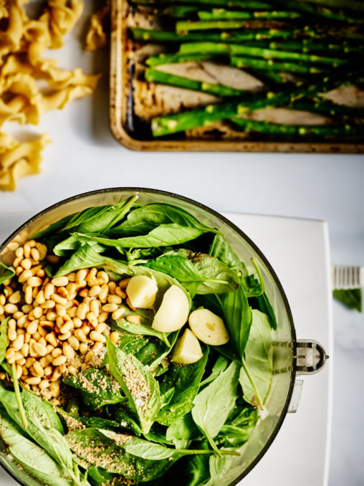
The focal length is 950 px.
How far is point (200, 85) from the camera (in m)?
0.68
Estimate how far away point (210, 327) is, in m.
0.55
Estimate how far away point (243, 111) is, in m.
0.67
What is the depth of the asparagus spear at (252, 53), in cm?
67.3
